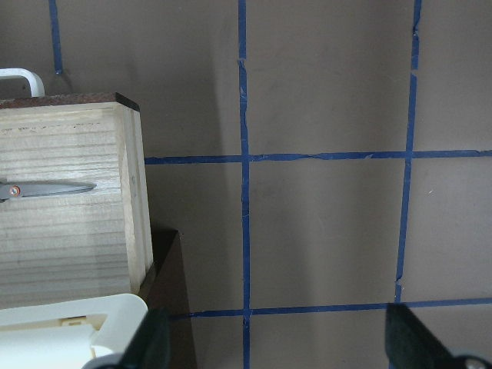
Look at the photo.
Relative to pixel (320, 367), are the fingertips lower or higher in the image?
In the image, the fingertips appear higher than pixel (320, 367).
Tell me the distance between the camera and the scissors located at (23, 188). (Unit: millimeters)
Depth: 380 millimeters.
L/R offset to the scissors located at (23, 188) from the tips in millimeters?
253 millimeters left to line up with the scissors located at (23, 188).
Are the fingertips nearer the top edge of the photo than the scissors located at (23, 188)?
No.
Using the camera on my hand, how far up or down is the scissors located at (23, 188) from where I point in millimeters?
Target offset 33 millimeters up.
